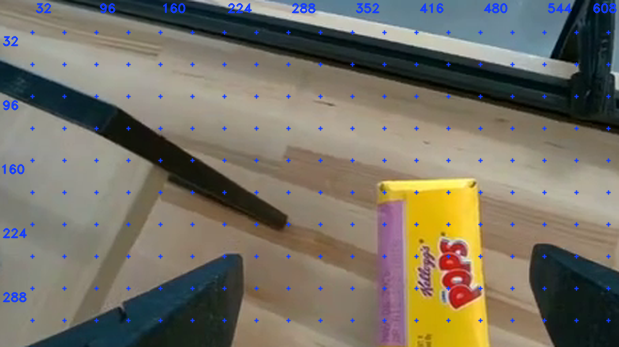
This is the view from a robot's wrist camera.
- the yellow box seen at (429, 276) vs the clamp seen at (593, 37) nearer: The yellow box.
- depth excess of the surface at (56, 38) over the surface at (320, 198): 5 inches.
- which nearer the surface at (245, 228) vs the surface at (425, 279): The surface at (425, 279).
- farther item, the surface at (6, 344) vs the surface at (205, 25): The surface at (205, 25).
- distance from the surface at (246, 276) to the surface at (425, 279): 7 inches.
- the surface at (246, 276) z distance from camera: 12 inches.
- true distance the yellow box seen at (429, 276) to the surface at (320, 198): 6 inches.
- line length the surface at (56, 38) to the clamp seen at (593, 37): 18 inches.
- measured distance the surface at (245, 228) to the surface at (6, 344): 7 inches.
